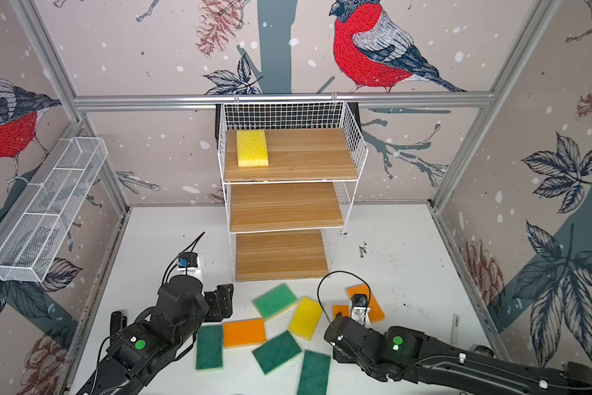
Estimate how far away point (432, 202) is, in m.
1.259
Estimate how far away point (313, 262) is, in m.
1.057
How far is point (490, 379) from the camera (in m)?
0.468
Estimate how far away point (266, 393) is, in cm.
81.7
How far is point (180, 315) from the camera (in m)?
0.544
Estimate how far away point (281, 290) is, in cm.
99.0
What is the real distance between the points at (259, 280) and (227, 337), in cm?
19.9
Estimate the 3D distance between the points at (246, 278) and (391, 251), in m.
0.490
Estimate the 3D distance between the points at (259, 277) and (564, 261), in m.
0.742
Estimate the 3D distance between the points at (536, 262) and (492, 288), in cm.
19.5
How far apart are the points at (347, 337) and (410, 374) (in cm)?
11.4
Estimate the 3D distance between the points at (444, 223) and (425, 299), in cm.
39.8
